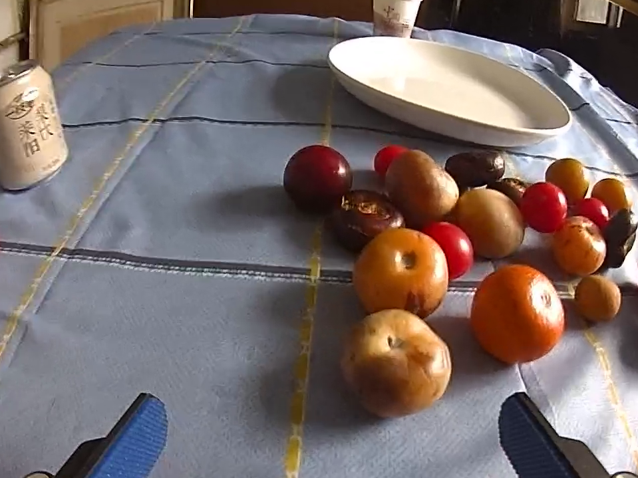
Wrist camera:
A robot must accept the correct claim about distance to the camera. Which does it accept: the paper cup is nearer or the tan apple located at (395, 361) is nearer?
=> The tan apple is nearer.
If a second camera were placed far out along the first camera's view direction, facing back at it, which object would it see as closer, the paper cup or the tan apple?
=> The paper cup.
